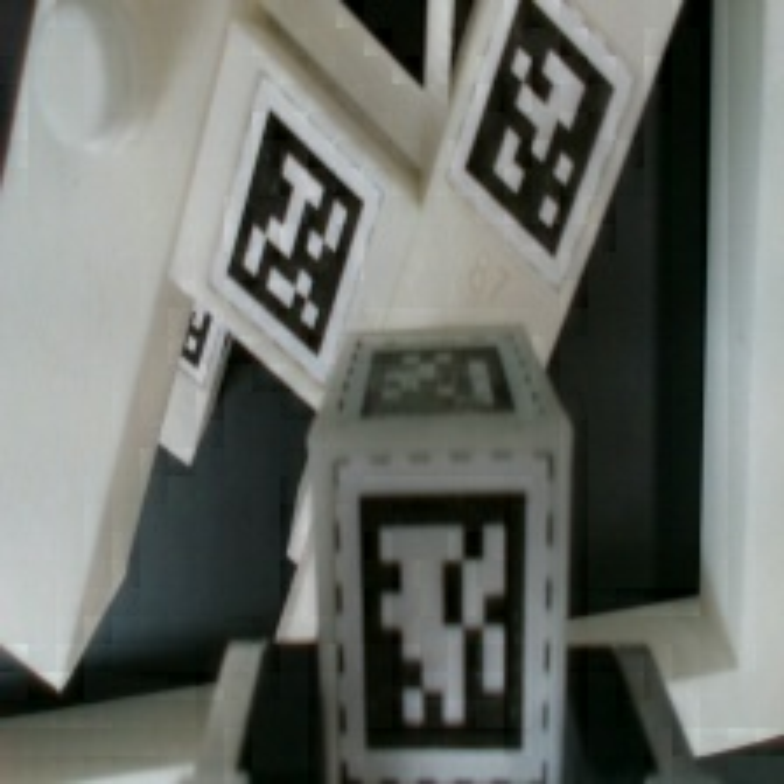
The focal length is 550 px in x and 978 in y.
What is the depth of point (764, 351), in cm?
18.1
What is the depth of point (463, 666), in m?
0.070
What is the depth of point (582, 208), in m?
0.108
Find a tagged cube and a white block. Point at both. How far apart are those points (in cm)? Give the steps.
Tagged cube: pixel (439, 460), depth ≈ 6.6 cm
White block: pixel (299, 225), depth ≈ 10.8 cm
Gap across the image ≈ 3.3 cm
Depth gap = 10.8 − 6.6 = 4.2 cm
Straight-line distance = √(gap across the image² + depth gap²) = √(3.3² + 4.2²) = 5.3 cm
